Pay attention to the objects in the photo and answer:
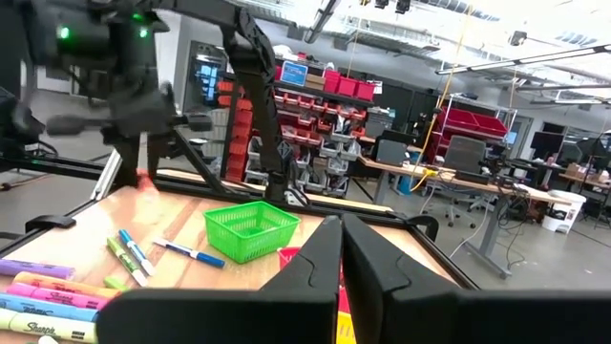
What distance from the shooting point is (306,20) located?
14.511 ft

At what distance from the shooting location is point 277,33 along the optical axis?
4.59 meters

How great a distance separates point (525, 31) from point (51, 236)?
4.92m

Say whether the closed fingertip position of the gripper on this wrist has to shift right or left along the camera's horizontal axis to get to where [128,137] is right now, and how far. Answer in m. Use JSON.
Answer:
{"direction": "left", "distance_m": 0.225}

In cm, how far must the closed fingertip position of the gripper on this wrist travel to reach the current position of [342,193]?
226.3

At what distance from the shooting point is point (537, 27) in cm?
372.6

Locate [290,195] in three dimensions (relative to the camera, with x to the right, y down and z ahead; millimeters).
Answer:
(-40, 57, 796)

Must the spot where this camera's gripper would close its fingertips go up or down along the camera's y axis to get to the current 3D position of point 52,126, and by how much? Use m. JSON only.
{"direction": "up", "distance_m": 0.069}

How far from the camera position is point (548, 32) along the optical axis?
147.53 inches

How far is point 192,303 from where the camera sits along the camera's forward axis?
0.113ft

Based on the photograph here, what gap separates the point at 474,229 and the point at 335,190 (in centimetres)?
209.1

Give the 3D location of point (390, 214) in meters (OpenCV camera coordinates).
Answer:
(0.235, 0.116, 0.863)

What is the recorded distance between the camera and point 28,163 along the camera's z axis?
69.6 cm

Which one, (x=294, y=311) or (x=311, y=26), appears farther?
(x=311, y=26)

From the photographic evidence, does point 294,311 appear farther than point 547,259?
No

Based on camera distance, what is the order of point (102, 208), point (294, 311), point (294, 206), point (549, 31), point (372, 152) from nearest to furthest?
point (294, 311) → point (102, 208) → point (294, 206) → point (372, 152) → point (549, 31)

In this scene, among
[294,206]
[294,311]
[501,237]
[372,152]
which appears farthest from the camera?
[501,237]

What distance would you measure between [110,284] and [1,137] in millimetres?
550

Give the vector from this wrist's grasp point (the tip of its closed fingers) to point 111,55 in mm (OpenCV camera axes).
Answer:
(-225, -147, 227)

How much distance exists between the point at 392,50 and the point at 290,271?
4.94 m

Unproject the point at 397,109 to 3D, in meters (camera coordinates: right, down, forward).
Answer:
(1.153, -0.804, 3.917)

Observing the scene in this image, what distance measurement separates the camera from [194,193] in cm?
74.2

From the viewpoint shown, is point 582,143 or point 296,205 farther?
point 582,143

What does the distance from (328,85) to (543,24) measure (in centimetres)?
328.1

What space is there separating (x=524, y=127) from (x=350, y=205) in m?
5.06

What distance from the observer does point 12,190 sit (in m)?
2.24

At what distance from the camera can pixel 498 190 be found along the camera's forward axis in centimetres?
233.3
